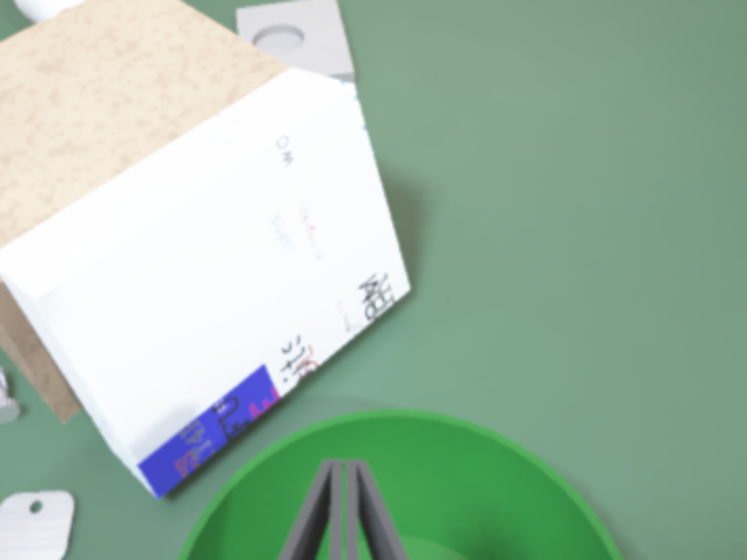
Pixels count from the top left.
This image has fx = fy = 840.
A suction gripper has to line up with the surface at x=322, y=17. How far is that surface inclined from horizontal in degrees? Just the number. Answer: 0
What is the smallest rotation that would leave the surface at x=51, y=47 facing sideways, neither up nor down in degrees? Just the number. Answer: 90
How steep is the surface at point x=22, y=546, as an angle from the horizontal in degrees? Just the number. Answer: 0
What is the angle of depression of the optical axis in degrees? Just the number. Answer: 51
